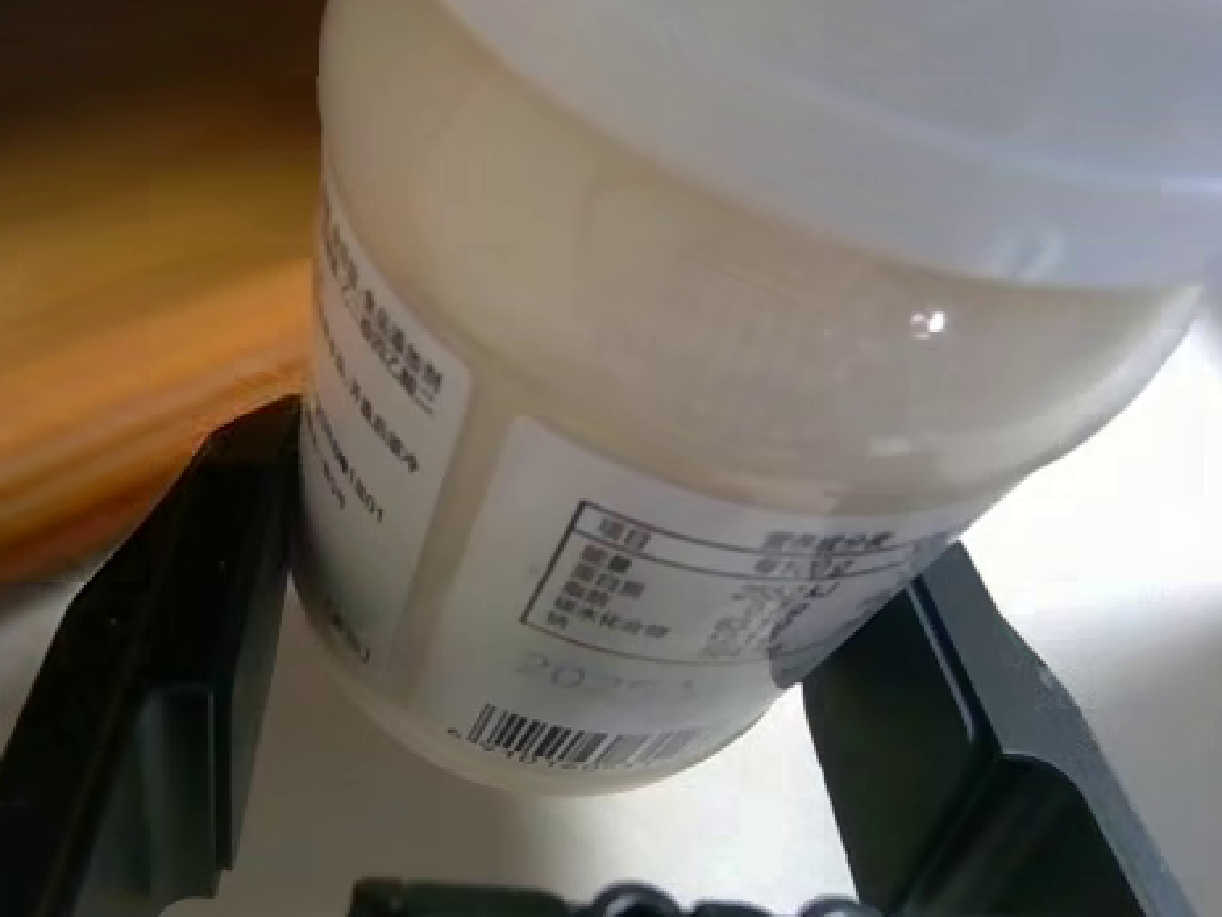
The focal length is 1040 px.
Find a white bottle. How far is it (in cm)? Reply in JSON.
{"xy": [636, 201], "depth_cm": 5.1}
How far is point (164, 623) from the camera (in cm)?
7.1
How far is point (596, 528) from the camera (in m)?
0.060
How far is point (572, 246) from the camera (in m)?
0.052
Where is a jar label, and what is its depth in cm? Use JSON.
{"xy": [630, 615], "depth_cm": 6.5}
